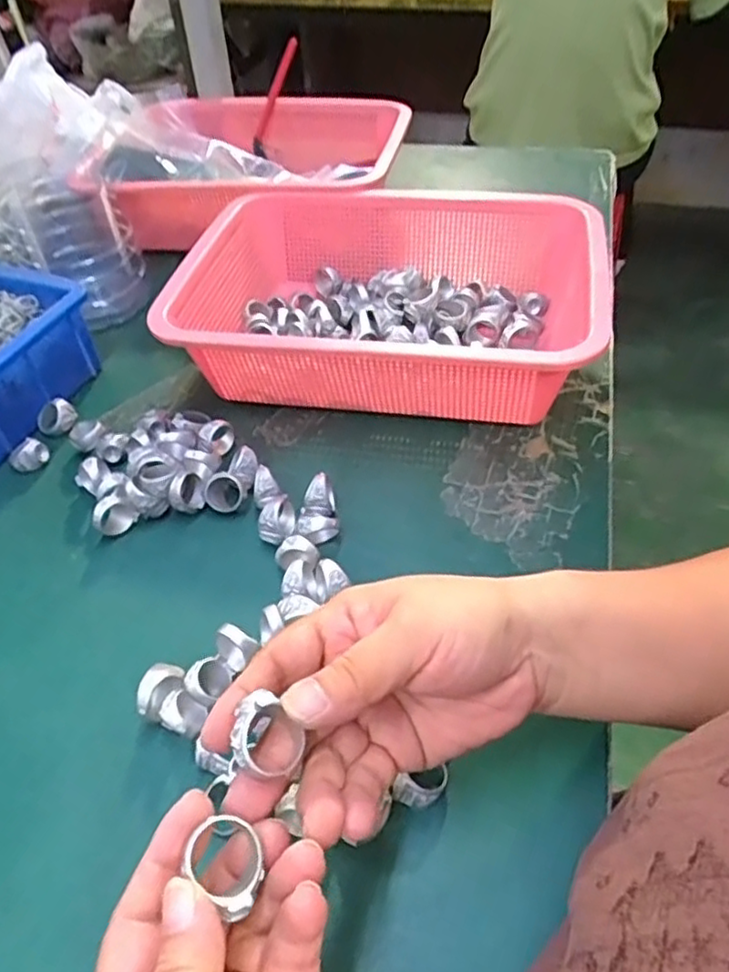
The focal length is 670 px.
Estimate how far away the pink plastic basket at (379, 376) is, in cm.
51.2
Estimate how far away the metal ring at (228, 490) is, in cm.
42.9
